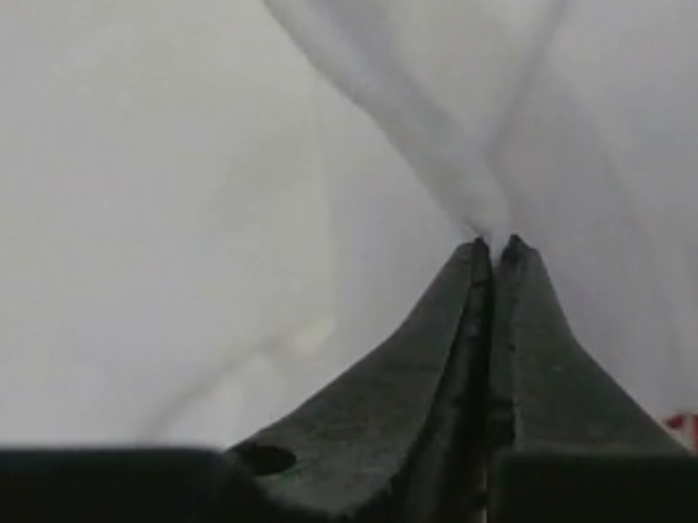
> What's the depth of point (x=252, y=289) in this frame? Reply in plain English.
The distance between the lens and point (x=252, y=289) is 7.4 in.
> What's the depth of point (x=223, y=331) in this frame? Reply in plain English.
The distance between the lens and point (x=223, y=331) is 7.5 in.
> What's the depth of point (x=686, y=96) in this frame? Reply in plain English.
The distance between the lens and point (x=686, y=96) is 6.9 in.
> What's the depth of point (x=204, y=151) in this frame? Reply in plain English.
The distance between the lens and point (x=204, y=151) is 7.3 in.
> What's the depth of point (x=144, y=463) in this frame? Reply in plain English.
The distance between the lens and point (x=144, y=463) is 1.4 in.
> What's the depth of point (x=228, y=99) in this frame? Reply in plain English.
The distance between the lens and point (x=228, y=99) is 7.2 in.
